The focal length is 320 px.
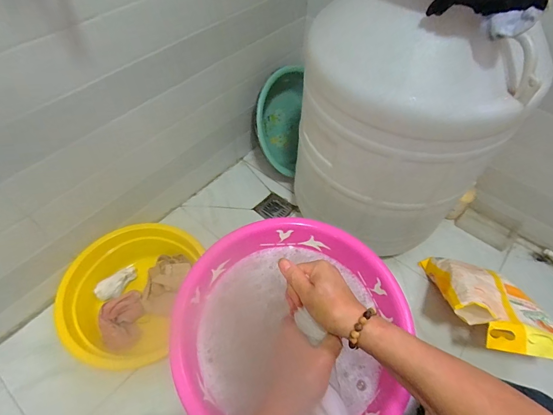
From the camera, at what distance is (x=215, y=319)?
53.2cm

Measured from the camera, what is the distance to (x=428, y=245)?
3.261 ft

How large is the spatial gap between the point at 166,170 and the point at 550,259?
3.871ft

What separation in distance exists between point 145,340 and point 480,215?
108.1 centimetres

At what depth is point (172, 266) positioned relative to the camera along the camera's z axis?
885 millimetres

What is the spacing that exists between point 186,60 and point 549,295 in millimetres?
1206

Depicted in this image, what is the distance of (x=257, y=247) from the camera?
60.4 centimetres

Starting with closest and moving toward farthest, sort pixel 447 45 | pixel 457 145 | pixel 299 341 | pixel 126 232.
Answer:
pixel 299 341 < pixel 447 45 < pixel 457 145 < pixel 126 232

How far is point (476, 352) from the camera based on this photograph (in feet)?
2.647

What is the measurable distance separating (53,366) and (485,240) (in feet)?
4.170

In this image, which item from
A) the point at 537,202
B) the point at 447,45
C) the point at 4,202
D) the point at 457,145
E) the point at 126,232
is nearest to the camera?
the point at 447,45

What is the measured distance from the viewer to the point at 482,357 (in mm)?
801

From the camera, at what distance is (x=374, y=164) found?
619 millimetres

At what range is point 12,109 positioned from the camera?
1.796 ft

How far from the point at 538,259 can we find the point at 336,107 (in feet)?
2.791

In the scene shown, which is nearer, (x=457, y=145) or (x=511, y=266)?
(x=457, y=145)

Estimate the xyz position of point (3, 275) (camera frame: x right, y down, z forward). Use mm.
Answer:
(-645, 161, 747)

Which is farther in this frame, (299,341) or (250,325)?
(250,325)

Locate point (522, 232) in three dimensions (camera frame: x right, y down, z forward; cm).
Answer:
(76.7, 7.9, 99.7)

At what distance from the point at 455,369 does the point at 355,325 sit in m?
0.100

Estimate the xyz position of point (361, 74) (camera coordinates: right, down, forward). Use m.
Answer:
(0.140, -0.219, 0.528)

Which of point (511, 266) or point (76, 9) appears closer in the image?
point (76, 9)

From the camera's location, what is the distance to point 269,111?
1.114 metres
